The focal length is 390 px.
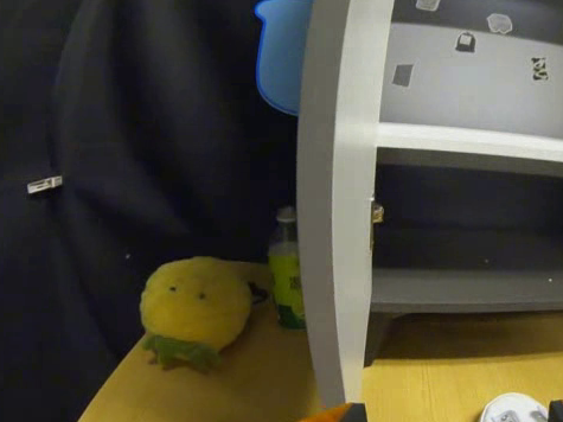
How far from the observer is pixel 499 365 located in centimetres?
39.5

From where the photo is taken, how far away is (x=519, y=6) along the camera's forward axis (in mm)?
475

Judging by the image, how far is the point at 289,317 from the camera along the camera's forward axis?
1.799ft

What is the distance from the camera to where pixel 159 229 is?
90.9 cm

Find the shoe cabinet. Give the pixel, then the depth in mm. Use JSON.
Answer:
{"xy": [530, 145], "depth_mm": 332}

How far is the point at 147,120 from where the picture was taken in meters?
0.83

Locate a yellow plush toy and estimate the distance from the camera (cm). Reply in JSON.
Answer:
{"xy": [194, 305], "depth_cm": 50.2}

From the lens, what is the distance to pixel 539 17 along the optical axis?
46.8 centimetres

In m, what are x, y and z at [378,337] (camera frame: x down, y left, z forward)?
(0.182, -0.114, 0.446)

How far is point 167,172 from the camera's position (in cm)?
85.9

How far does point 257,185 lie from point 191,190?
16.6 centimetres

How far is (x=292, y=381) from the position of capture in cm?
44.0

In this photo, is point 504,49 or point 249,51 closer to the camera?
point 504,49

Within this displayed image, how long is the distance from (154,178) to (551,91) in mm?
856

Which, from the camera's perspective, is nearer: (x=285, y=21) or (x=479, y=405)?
(x=479, y=405)

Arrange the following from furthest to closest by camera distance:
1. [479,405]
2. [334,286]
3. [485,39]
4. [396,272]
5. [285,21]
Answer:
[285,21] → [485,39] → [396,272] → [479,405] → [334,286]

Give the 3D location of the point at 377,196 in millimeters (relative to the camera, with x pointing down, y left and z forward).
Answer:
(-29, -167, 645)

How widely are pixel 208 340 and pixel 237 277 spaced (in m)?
0.13

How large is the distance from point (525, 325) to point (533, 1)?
646mm

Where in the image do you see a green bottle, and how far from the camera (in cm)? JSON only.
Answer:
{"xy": [285, 275], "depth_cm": 54.7}
